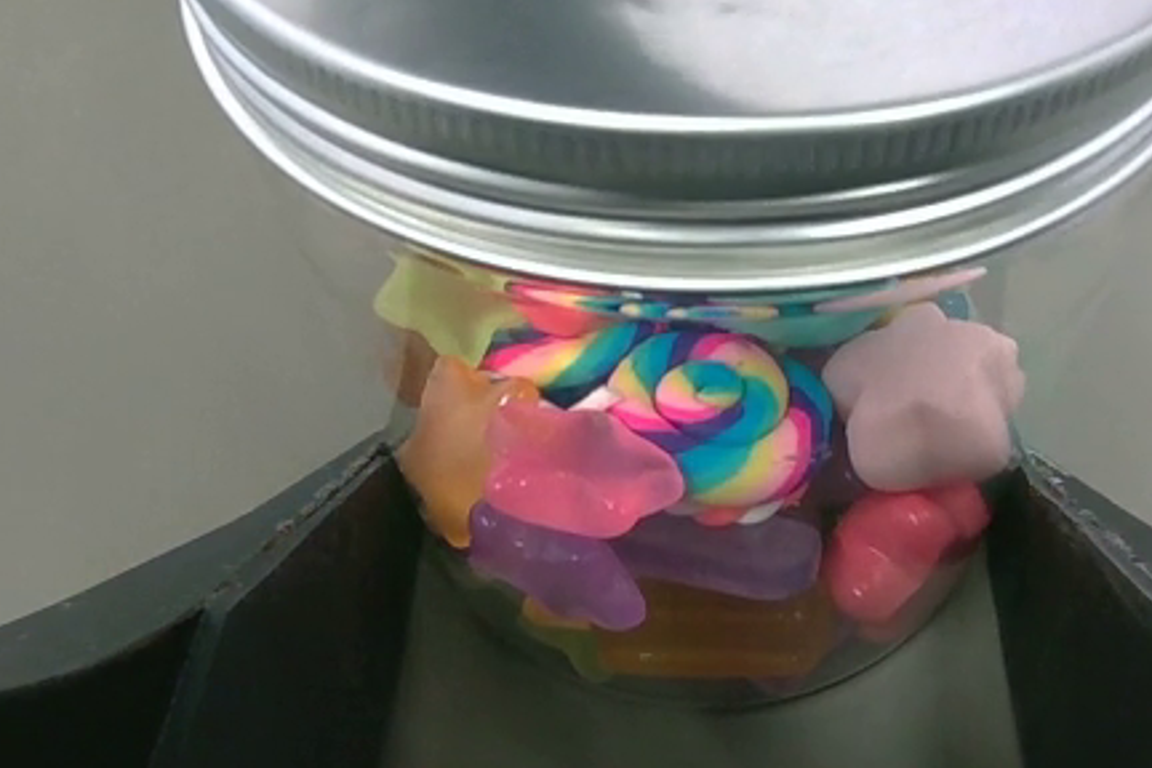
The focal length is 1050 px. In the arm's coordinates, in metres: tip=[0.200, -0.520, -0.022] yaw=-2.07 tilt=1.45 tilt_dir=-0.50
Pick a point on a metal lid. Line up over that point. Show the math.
Metal lid: at (420, 52)
Where the gripper would land: (702, 469)
Offset right in the picture: about -0.016 m
Offset up in the picture: about -0.015 m, ignoring height (the point only appears above the landing spot because of the viewpoint)
Picture right, in the arm's axes = (cos(yaw), sin(yaw)) = (cos(-2.07), sin(-2.07)) = (-0.479, -0.878)
Picture up, in the arm's axes = (-sin(yaw), cos(yaw)) = (0.878, -0.479)
Move = offset right * picture right + offset up * picture up = -0.016 * (-0.479, -0.878) + (-0.015) * (0.878, -0.479) = (-0.006, 0.021) m
New position = tip + move = (0.200, -0.520) + (-0.006, 0.021) = (0.194, -0.499) m
Distance to move = sqrt((-0.006)^2 + 0.021^2) = 0.022 m
Lined up to begin with (within 0.02 m)? 0.022 >= 0.02, so no
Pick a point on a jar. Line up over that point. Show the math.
Jar: at (702, 374)
Where the gripper would land: (702, 469)
Offset right in the picture: about 0.002 m
Offset up in the picture: about -0.020 m, ignoring height (the point only appears above the landing spot because of the viewpoint)
Picture right, in the arm's axes = (cos(yaw), sin(yaw)) = (cos(-2.07), sin(-2.07)) = (-0.479, -0.878)
Picture up, in the arm's axes = (-sin(yaw), cos(yaw)) = (0.878, -0.479)
Move = offset right * picture right + offset up * picture up = 0.002 * (-0.479, -0.878) + (-0.020) * (0.878, -0.479) = (-0.019, 0.008) m
New position = tip + move = (0.200, -0.520) + (-0.019, 0.008) = (0.181, -0.512) m
Distance to move = sqrt((-0.019)^2 + 0.008^2) = 0.021 m
Lined up to begin with (within 0.02 m)? 0.021 >= 0.02, so no
